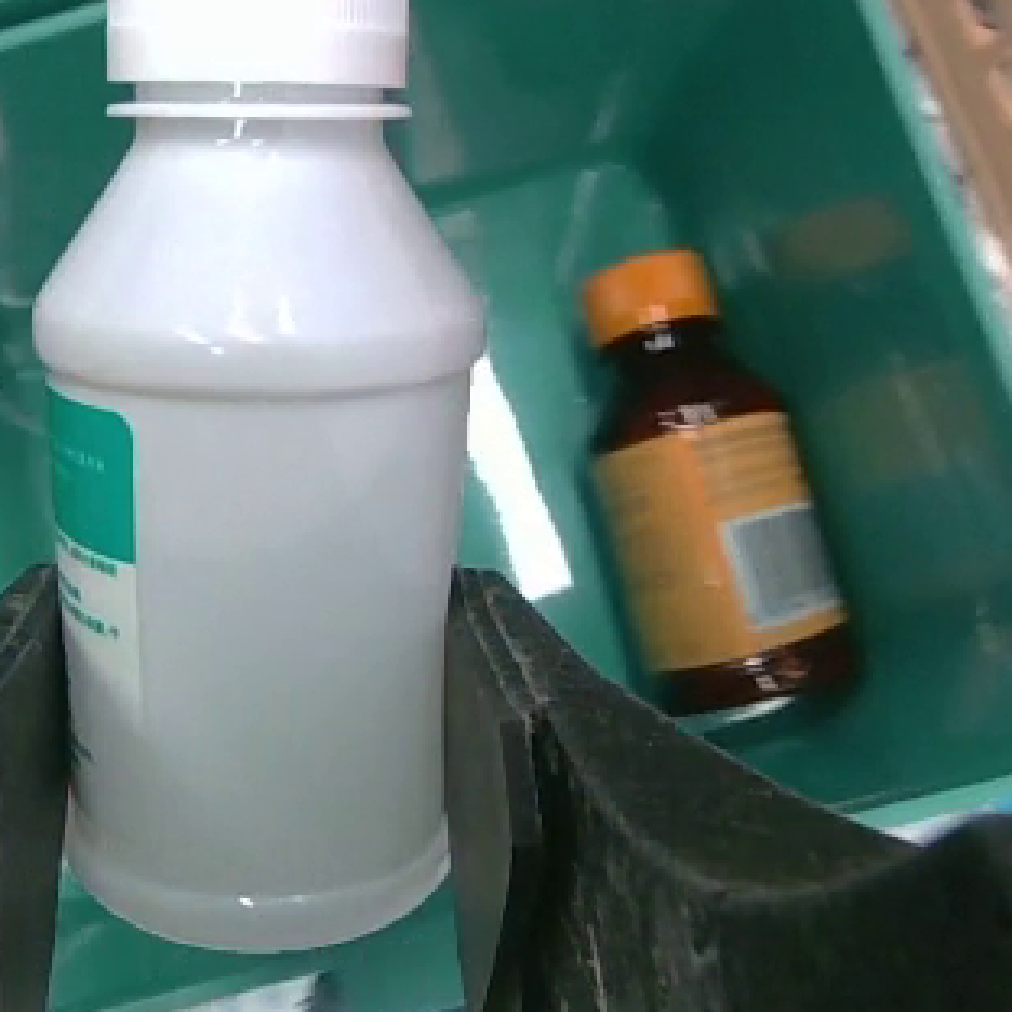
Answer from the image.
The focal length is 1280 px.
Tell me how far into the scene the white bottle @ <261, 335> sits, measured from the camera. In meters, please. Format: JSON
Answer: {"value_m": 0.109}
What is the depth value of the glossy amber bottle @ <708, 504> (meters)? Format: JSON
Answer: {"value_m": 0.262}
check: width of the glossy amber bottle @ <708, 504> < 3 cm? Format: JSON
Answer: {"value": false}
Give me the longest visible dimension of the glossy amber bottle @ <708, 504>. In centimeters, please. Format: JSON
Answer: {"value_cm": 9.7}
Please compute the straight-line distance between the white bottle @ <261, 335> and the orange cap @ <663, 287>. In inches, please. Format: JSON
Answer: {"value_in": 7.4}
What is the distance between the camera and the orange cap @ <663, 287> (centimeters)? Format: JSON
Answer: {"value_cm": 27.8}
